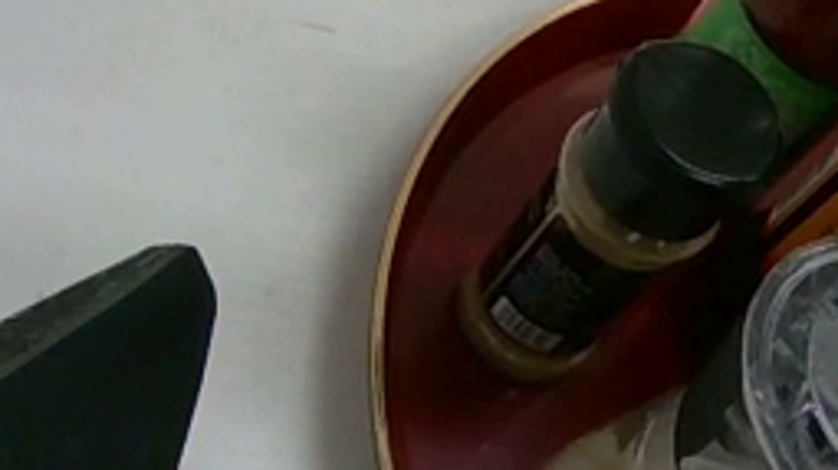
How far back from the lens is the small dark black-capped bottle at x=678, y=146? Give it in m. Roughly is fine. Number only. 0.27
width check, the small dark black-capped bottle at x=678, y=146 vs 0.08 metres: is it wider No.
